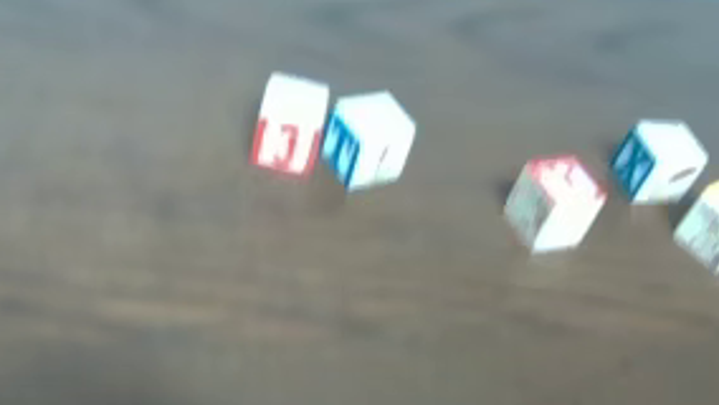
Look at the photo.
Please check if the scattered cubes's width goes beyond 2 cm.
Answer:
yep
